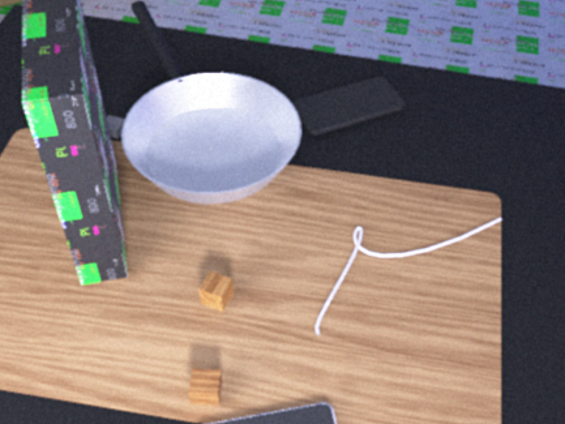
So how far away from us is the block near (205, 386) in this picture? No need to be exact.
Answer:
80 cm
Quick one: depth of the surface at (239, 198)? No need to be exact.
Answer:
101 cm
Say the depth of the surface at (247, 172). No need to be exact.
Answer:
104 cm
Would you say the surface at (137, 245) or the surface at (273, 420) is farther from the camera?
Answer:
The surface at (137, 245)
